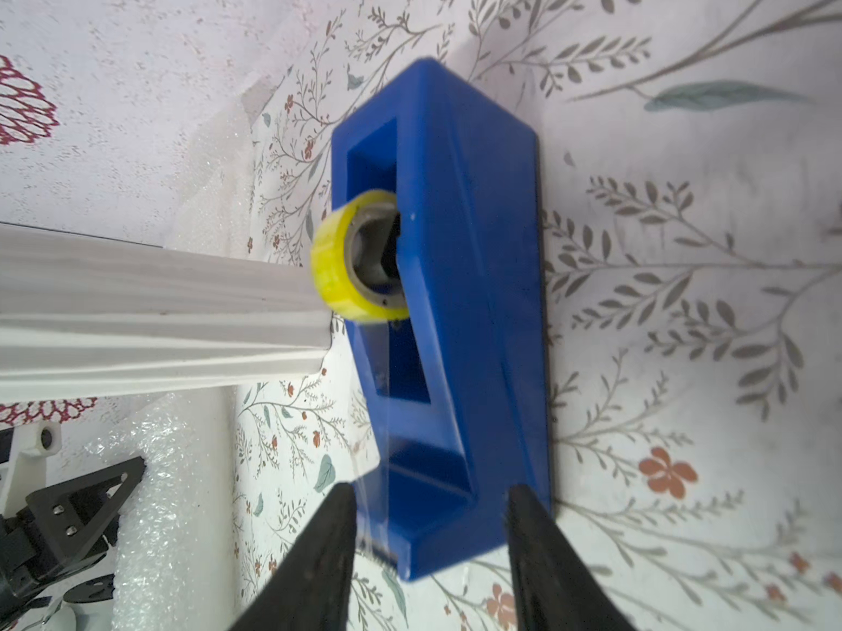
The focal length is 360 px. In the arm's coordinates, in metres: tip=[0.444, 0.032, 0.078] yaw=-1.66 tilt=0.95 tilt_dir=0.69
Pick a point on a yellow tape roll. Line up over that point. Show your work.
Yellow tape roll: at (343, 261)
Spot straight below the gripper: (490, 484)
Gap right in the picture: about -0.024 m
Gap up in the picture: about 0.063 m
Picture right, in the arm's axes = (cos(yaw), sin(yaw)) = (cos(-1.66), sin(-1.66)) = (-0.089, -0.996)
Picture up, in the arm's axes = (-sin(yaw), cos(yaw)) = (0.996, -0.089)
Move = gap right * picture right + gap up * picture up = -0.024 * (-0.089, -0.996) + 0.063 * (0.996, -0.089) = (0.065, 0.018) m
Target = tip + move = (0.444, 0.032) + (0.065, 0.018) = (0.509, 0.050) m
Length of the move = sqrt(0.065^2 + 0.018^2) = 0.067 m
Lined up before the move (within 0.02 m)? 0.067 >= 0.02, so no
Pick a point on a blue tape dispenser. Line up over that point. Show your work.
Blue tape dispenser: at (466, 273)
Spot straight below the gripper: (490, 484)
Gap right in the picture: about 0.001 m
Gap up in the picture: about 0.060 m
Picture right, in the arm's axes = (cos(yaw), sin(yaw)) = (cos(-1.66), sin(-1.66)) = (-0.089, -0.996)
Picture up, in the arm's axes = (-sin(yaw), cos(yaw)) = (0.996, -0.089)
Move = gap right * picture right + gap up * picture up = 0.001 * (-0.089, -0.996) + 0.060 * (0.996, -0.089) = (0.060, -0.006) m
Target = tip + move = (0.444, 0.032) + (0.060, -0.006) = (0.504, 0.026) m
Length of the move = sqrt(0.060^2 + (-0.006)^2) = 0.060 m
Lined up before the move (within 0.02 m)? 0.060 >= 0.02, so no
